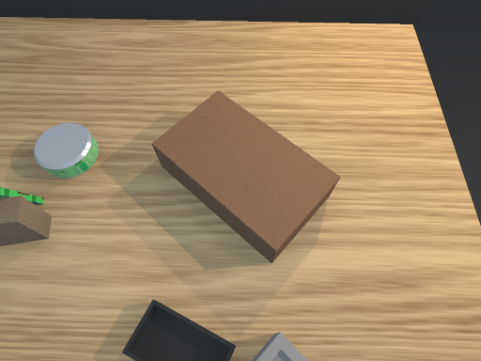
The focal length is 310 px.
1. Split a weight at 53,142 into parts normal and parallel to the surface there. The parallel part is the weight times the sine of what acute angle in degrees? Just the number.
0
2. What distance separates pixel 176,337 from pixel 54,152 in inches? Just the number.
12.4
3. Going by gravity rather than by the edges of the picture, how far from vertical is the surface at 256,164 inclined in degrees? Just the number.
90
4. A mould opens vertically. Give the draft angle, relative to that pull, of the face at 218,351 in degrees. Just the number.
90
